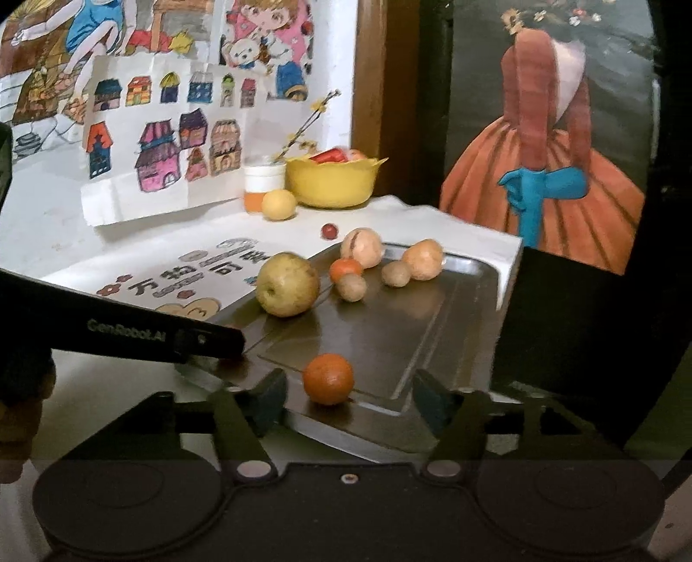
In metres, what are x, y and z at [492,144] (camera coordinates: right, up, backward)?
(0.388, 0.417, -0.745)

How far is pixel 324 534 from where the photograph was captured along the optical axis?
0.040 m

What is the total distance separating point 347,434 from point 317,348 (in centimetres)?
9.7

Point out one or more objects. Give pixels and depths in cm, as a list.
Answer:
- orange (328, 378): 17.1 cm
- yellow bowl (331, 180): 56.9 cm
- metal tray (389, 329): 26.1 cm
- yellow-green apple (288, 283): 24.3 cm

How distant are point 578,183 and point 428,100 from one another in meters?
0.476

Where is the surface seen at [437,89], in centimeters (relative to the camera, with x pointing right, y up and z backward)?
(24.7, 58.6, -74.8)

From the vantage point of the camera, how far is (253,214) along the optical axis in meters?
0.581

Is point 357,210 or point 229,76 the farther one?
point 357,210

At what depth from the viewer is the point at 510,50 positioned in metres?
0.593

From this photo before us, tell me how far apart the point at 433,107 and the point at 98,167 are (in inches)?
32.48

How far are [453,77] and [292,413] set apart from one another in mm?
923

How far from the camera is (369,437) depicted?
15.8 cm

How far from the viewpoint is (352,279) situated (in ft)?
0.962

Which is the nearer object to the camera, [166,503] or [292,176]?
[166,503]

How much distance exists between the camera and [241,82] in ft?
1.579

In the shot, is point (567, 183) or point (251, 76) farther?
point (567, 183)

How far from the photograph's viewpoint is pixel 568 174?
66.8 centimetres

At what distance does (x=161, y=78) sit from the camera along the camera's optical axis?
34.4 centimetres
